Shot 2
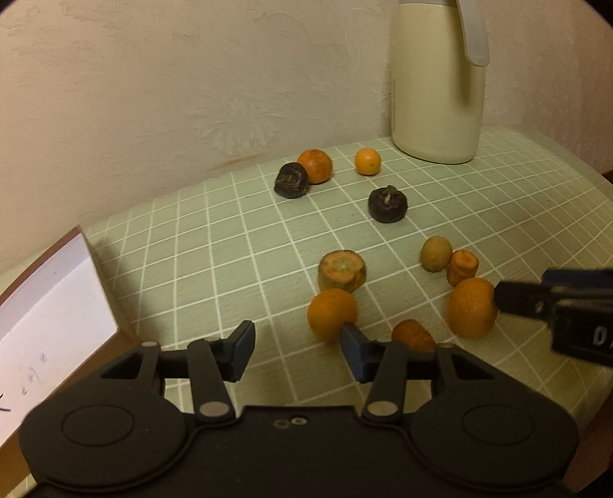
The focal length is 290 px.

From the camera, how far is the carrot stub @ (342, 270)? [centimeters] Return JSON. {"value_cm": 19.8}
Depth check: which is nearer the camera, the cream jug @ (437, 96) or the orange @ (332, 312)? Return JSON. {"value": "orange"}
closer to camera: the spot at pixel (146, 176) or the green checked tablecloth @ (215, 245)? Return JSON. {"value": "green checked tablecloth @ (215, 245)"}
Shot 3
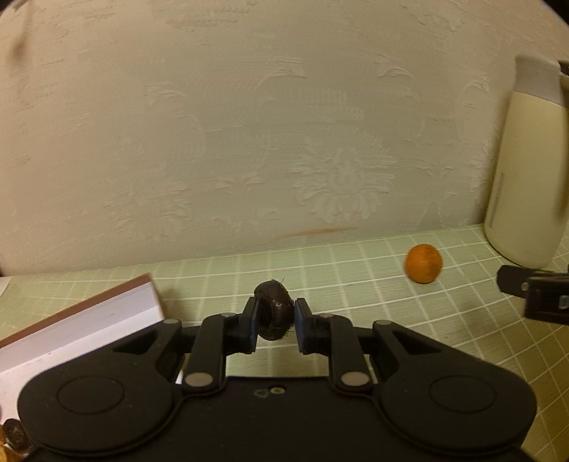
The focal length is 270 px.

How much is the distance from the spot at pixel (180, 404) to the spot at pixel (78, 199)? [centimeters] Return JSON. {"value_cm": 39.1}
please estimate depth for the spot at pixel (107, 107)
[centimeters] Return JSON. {"value_cm": 24.7}
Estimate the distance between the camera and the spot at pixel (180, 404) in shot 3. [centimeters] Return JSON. {"value_cm": 5.0}
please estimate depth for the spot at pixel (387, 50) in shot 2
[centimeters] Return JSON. {"value_cm": 33.5}
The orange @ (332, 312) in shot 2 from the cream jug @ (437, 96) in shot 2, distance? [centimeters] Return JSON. {"value_cm": 28.8}
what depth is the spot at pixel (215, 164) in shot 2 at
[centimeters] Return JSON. {"value_cm": 38.7}
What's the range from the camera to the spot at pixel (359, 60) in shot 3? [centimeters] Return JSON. {"value_cm": 23.6}
